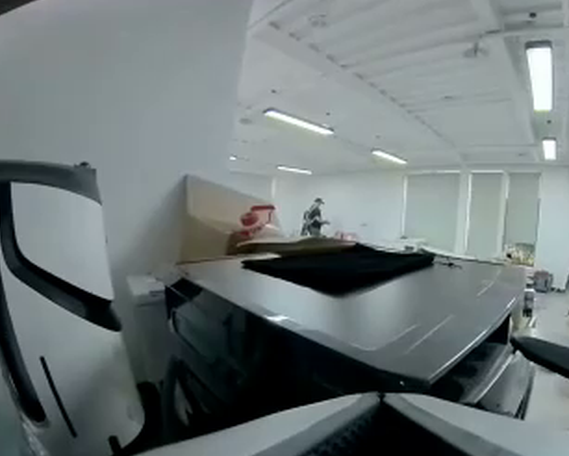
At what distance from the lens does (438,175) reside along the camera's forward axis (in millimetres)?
4297

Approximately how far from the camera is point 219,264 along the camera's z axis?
1.747 feet

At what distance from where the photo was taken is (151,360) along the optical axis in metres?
0.974

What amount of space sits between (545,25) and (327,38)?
6.127ft

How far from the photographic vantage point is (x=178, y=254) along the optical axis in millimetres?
1465

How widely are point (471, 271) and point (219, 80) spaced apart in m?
1.558

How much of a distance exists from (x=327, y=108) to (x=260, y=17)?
2313 mm

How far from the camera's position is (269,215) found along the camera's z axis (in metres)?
1.090

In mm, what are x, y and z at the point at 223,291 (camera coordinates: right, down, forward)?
(-75, 75, 345)

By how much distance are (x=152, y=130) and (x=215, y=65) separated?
489mm

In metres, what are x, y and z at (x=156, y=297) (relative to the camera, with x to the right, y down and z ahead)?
(-0.442, 0.223, 0.963)

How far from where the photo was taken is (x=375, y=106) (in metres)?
3.641

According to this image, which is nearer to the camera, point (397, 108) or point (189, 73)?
point (189, 73)

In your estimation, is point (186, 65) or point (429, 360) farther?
point (186, 65)

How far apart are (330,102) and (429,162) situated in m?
1.965

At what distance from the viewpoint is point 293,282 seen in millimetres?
423

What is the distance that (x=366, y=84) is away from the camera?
3.179 meters

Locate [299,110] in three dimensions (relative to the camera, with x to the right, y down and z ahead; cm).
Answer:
(15.9, -177.2, 420.5)

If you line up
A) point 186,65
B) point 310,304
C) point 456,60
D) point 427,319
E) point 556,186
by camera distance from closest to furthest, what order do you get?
point 427,319 → point 310,304 → point 186,65 → point 456,60 → point 556,186

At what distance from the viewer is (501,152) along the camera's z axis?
11.654 ft

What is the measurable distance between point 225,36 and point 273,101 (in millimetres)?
2582

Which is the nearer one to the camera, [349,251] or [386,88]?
[349,251]

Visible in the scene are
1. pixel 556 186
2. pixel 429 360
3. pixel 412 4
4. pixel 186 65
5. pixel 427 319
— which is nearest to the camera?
pixel 429 360
